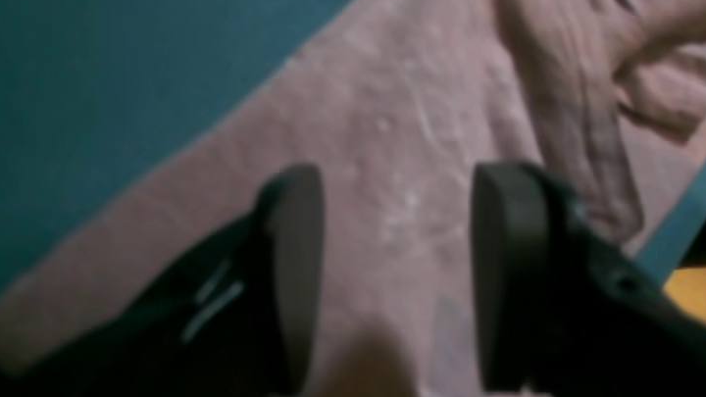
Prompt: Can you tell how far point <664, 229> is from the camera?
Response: roughly 9.5 inches

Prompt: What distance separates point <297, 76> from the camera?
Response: roughly 7.0 inches

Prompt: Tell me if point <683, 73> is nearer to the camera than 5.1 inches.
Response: no

